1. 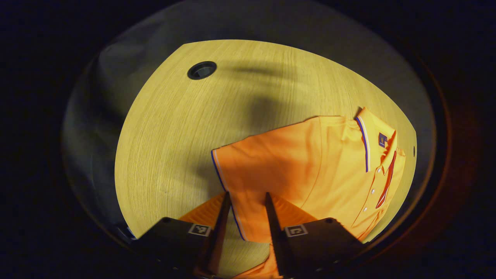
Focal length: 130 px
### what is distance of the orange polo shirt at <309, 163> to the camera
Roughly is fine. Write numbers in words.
fourteen centimetres

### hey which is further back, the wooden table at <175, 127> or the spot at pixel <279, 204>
the wooden table at <175, 127>

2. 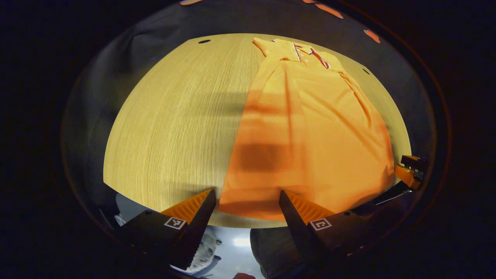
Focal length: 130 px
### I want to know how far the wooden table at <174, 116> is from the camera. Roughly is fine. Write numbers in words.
eighteen centimetres

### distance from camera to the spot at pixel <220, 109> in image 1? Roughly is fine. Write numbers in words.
fifteen centimetres

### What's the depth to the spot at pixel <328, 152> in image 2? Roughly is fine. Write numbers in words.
sixteen centimetres

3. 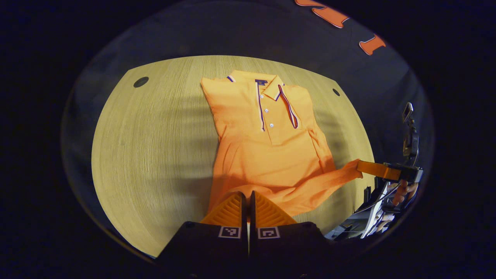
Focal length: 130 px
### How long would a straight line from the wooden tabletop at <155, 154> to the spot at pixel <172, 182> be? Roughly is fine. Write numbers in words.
seven centimetres

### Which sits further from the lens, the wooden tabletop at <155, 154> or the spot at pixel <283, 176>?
the spot at pixel <283, 176>

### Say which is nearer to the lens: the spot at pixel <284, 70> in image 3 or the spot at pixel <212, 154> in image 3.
the spot at pixel <212, 154> in image 3

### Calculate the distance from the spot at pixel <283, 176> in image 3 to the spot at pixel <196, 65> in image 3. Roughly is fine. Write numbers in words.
forty-seven centimetres

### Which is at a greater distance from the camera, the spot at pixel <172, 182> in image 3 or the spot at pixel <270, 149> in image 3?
the spot at pixel <270, 149> in image 3

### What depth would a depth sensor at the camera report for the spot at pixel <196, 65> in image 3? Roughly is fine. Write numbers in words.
thirty-three centimetres

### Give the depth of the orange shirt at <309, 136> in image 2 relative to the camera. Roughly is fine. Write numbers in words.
seventeen centimetres

